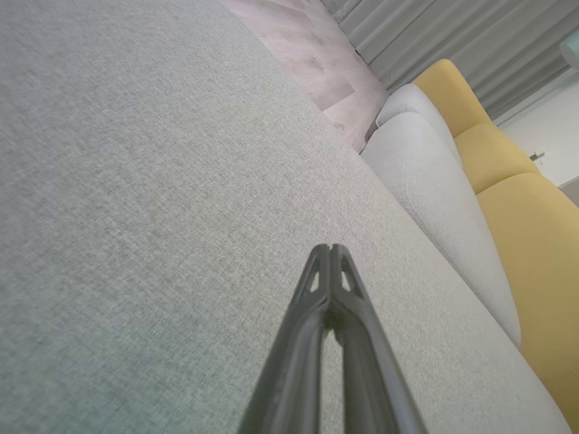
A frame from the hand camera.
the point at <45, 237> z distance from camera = 0.114 m
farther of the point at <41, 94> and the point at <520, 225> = The point at <520, 225>
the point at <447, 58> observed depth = 2.967 m
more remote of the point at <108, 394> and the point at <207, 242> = The point at <207, 242>
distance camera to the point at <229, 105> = 0.231 m
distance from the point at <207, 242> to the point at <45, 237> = 0.061 m
